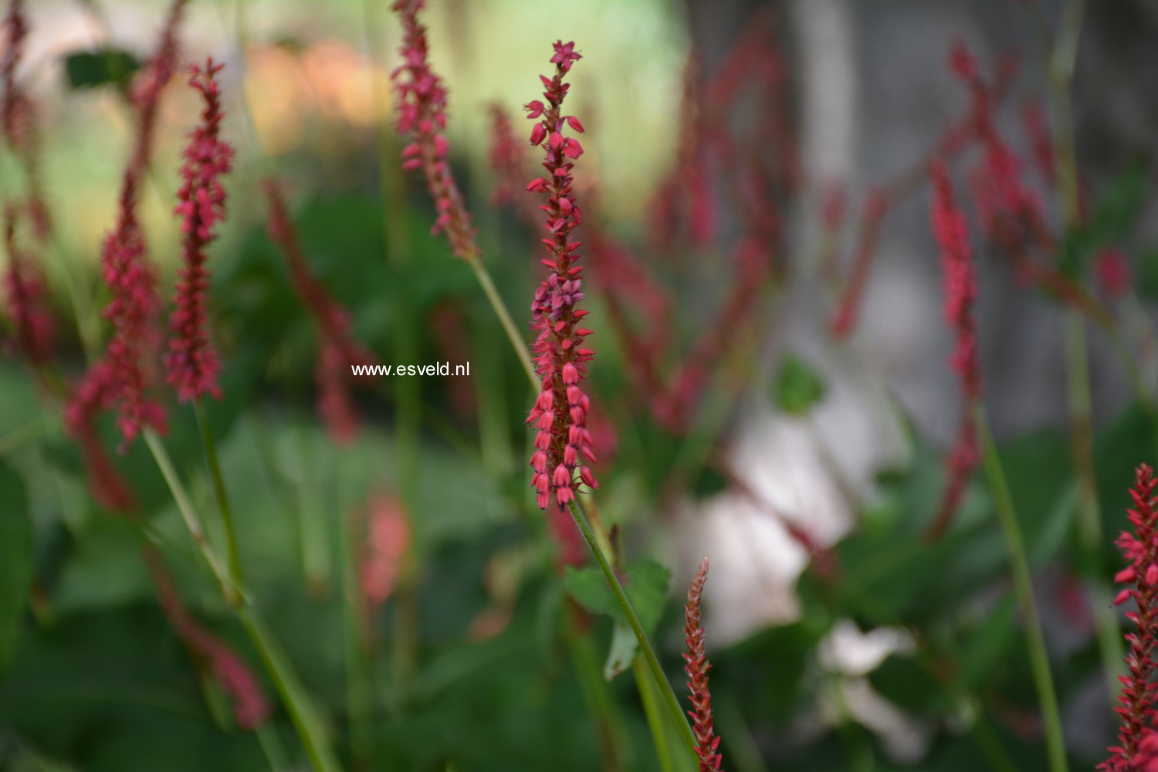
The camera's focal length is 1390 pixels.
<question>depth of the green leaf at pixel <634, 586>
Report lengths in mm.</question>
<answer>307 mm</answer>
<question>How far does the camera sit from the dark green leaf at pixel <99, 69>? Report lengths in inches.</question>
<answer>19 in</answer>
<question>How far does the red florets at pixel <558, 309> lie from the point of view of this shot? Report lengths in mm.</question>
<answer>256 mm</answer>
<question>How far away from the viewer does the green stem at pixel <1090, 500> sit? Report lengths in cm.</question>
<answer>48 cm</answer>
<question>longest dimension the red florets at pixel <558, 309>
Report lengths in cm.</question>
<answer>9 cm</answer>
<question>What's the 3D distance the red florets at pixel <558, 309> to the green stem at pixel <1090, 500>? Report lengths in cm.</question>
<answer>29 cm</answer>
